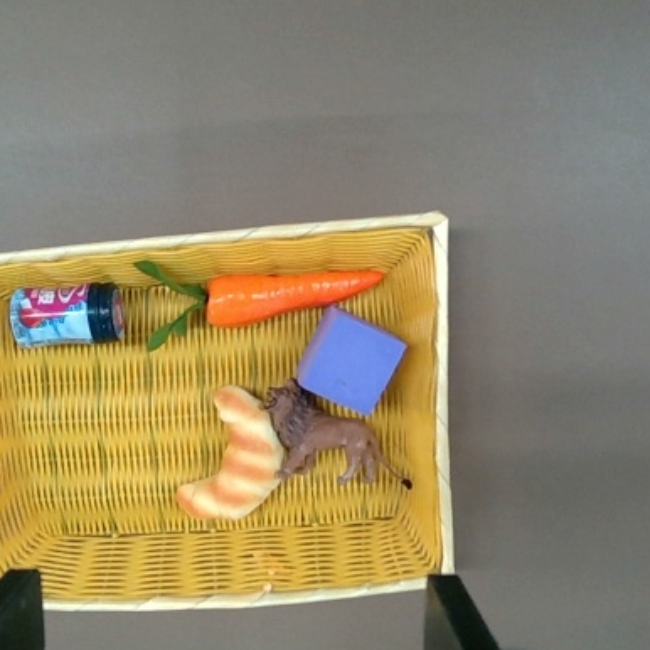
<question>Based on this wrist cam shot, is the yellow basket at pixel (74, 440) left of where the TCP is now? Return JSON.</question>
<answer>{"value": true}</answer>
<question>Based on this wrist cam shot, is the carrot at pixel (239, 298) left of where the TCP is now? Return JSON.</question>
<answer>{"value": true}</answer>
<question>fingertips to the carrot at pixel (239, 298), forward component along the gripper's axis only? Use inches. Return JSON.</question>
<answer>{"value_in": 14.0}</answer>
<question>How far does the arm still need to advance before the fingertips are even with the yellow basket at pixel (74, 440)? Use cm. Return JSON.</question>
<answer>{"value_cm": 39.7}</answer>
